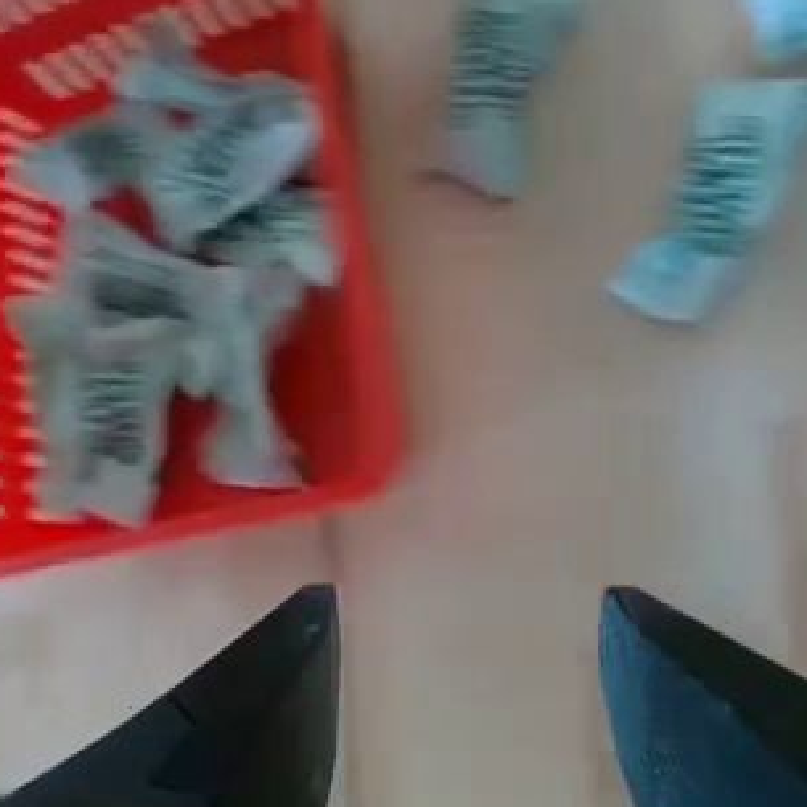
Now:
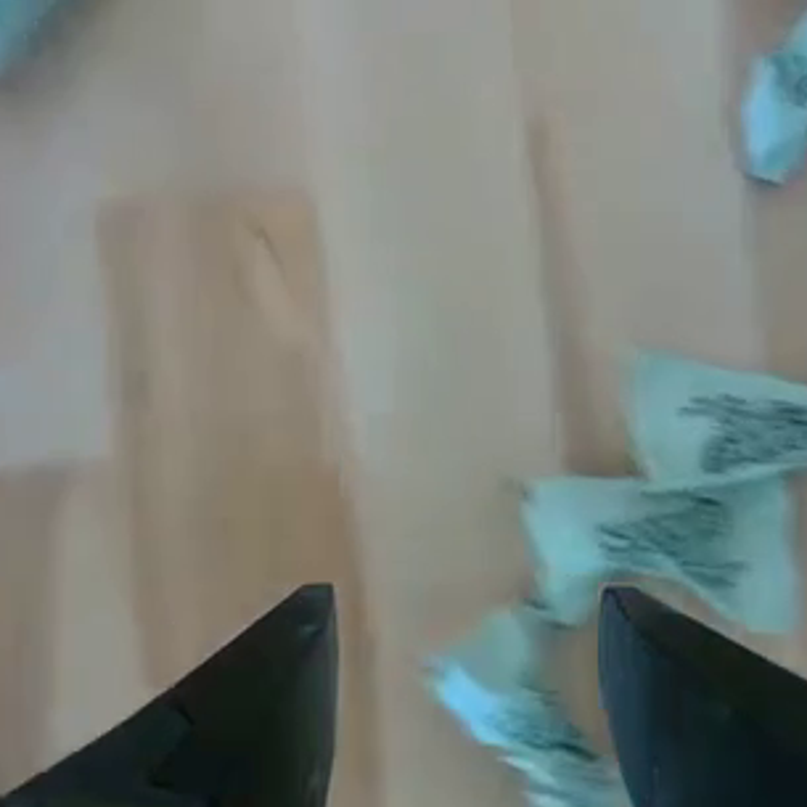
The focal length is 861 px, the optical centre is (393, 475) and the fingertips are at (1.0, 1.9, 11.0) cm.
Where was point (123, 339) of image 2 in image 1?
[795, 535]
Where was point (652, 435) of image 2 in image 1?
out of view
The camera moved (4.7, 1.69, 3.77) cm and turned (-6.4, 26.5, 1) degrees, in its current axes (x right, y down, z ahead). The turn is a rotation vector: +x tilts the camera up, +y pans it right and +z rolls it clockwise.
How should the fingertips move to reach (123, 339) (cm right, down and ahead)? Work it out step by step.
In image 1: (795, 535)
Lens distortion: small
Without the rotation = (795, 535) rotated by (6.4, -26.5, -1) degrees = (370, 433)
Parallax in x = 370 - 123 = 247 px
Pixels from centre = 370 - 393 = -23 px
Depth = (focal length × move right - pixels from centre × move ahead) / parallax = (861 × 4.7 - (-23) × 3.77) / 247 = (4046.7 - (-86.71)) / 247 = 4133.41 / 247 = 16.7 cm
Right of the camera = (x - centre x) × depth / focal length = (123 - 393) × 16.7 / 861 = -5.2 cm
Down from the camera = (y - centre y) × depth / focal length = (339 - 475) × 16.7 / 861 = -2.6 cm
Offset = (right, down, depth) - fingertips = (-5.2, -2.6, 16.7) - (1.0, 1.9, 11.0) = (-6.2, -4.5, 5.7) cm
Between the fingers? no
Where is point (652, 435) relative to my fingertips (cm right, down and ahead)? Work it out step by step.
In image 1: out of view, so can't triangulate
Depth by eye ≈ 17.7 cm
Right of the camera = (x - centre x) × depth / focal length = (652 - 393) × 17.7 / 861 = 5.3 cm
Down from the camera = (y - centre y) × depth / focal length = (435 - 475) × 17.7 / 861 = -0.8 cm
Offset = (right, down, depth) - fingertips = (5.3, -0.8, 17.7) - (1.0, 1.9, 11.0) = (4.3, -2.7, 6.7) cm
Between the fingers? no
